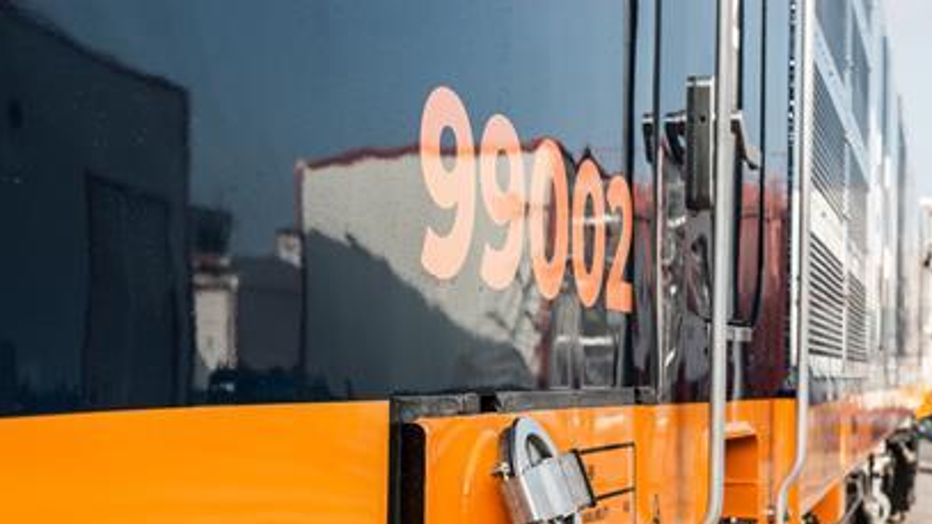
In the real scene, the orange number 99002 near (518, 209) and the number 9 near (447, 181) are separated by 0.2 m, point to point.
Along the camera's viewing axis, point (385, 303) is 2.1 m out.
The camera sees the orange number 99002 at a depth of 2.4 m.
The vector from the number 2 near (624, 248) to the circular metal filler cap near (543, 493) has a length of 0.7 m.
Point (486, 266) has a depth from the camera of 2.4 m.
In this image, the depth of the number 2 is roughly 2.9 m.
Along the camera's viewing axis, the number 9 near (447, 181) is 2.3 m out.
